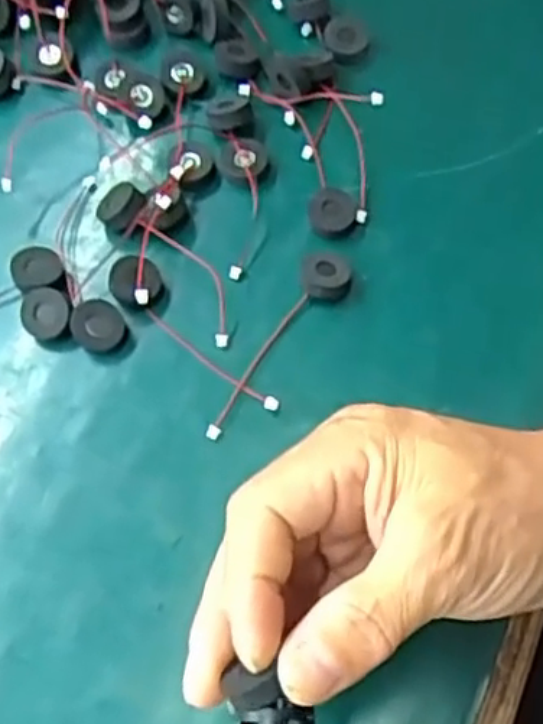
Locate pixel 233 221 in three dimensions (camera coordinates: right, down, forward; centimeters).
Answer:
(-1.5, -6.0, 39.9)

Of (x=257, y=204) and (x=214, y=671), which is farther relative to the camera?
(x=257, y=204)

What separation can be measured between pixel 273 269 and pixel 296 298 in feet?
0.058

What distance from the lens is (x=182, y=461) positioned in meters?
0.350

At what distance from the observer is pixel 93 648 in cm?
32.1

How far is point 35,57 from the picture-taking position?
1.412 feet

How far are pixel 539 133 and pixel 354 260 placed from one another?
11.4cm

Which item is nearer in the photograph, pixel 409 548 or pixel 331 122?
pixel 409 548

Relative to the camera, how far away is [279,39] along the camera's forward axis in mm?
436

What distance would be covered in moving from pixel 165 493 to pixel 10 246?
0.440 ft

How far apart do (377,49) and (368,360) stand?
16.6cm

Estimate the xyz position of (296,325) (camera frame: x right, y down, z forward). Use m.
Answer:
(0.012, -0.014, 0.371)

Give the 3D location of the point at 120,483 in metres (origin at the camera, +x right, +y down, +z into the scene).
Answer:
(-0.058, 0.049, 0.348)

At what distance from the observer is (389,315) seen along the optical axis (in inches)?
14.59

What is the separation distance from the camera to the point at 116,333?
1.215ft

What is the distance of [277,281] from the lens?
15.03 inches

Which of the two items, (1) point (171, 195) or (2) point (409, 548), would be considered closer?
(2) point (409, 548)

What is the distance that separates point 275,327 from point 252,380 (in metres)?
0.026

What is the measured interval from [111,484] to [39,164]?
15.3cm

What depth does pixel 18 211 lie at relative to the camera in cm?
40.6

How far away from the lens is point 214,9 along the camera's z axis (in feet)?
1.384
